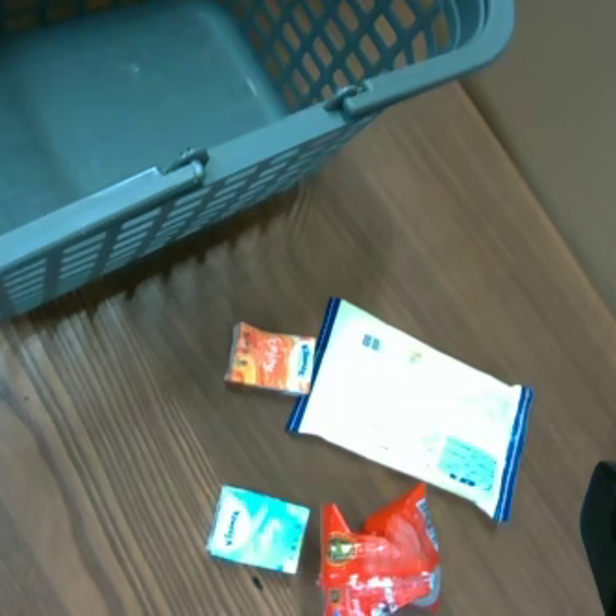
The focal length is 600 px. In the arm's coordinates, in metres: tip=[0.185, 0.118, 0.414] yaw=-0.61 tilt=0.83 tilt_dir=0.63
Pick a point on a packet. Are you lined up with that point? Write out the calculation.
Packet: at (380, 561)
Spot straight below the gripper: (105, 482)
Gap right in the picture ≈ 0.216 m
Gap up in the picture ≈ -0.059 m
Picture right, in the arm's axes = (cos(yaw), sin(yaw)) = (cos(-0.61), sin(-0.61)) = (0.820, -0.573)
Picture up, in the arm's axes = (-sin(yaw), cos(yaw)) = (0.573, 0.820)
Move = gap right * picture right + gap up * picture up = 0.216 * (0.820, -0.573) + (-0.059) * (0.573, 0.820) = (0.143, -0.172) m
Goal = tip + move = (0.185, 0.118) + (0.143, -0.172) = (0.328, -0.054) m
Distance to move = sqrt(0.143^2 + (-0.172)^2) = 0.224 m
Lined up (within 0.02 m)? 0.224 >= 0.02, so no
